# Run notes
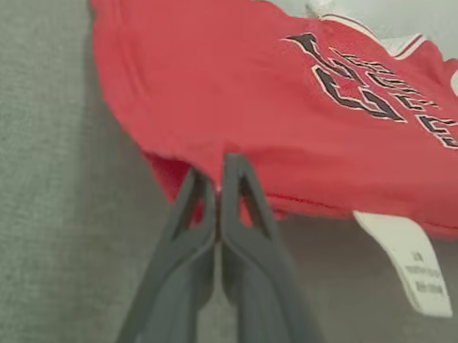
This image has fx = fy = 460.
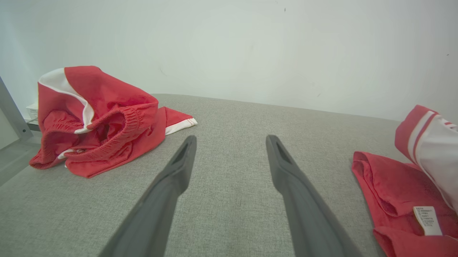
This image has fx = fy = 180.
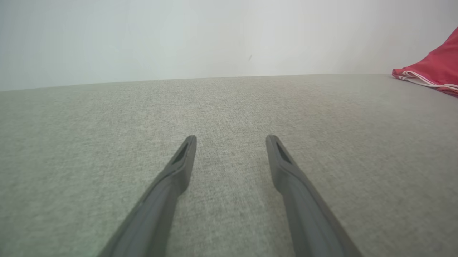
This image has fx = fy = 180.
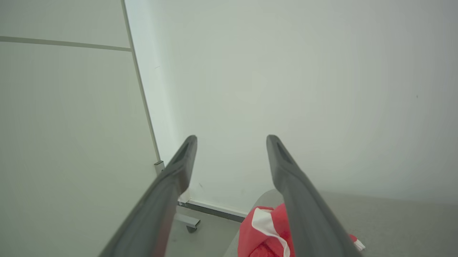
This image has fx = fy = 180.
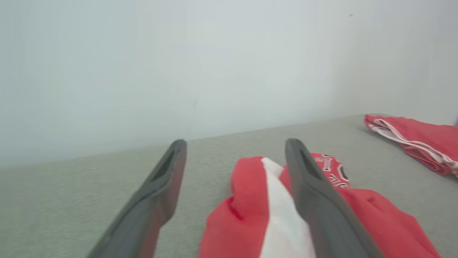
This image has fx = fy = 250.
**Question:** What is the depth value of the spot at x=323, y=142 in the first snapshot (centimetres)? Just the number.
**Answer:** 20.1

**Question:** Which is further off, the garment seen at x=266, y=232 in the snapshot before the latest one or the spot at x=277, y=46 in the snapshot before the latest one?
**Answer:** spot at x=277, y=46 in the snapshot before the latest one

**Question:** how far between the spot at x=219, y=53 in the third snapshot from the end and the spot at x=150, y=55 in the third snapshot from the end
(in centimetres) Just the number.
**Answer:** 16.0

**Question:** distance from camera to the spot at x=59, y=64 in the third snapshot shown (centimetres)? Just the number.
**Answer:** 33.1

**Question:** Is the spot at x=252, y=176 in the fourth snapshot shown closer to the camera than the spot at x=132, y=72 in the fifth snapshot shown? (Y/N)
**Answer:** N

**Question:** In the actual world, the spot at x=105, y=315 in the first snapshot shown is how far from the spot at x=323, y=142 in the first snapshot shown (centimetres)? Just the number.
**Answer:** 11.6

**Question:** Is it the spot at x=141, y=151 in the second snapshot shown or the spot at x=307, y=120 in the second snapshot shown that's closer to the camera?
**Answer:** spot at x=141, y=151 in the second snapshot shown

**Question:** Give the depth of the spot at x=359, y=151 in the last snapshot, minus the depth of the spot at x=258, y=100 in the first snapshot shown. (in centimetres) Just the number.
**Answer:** 20.0

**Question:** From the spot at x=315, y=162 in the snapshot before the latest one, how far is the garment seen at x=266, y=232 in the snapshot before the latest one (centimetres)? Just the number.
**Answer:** 43.4

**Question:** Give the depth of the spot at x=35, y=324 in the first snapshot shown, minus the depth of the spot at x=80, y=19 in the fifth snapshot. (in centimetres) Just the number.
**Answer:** -25.0

